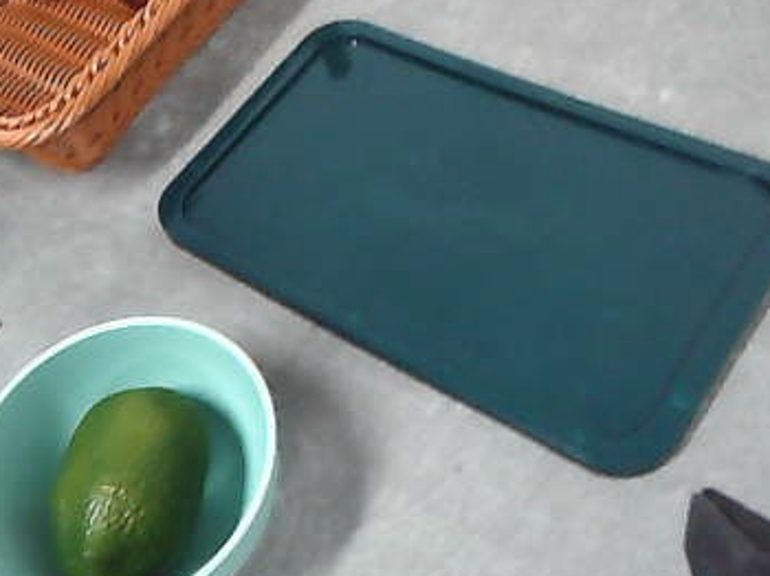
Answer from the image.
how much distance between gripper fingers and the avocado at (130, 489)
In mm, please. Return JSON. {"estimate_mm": 252}
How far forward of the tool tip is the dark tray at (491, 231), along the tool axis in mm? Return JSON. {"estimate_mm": 317}
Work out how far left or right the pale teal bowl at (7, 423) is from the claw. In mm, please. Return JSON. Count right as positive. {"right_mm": -121}
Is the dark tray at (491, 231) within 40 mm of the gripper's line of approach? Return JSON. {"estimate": false}
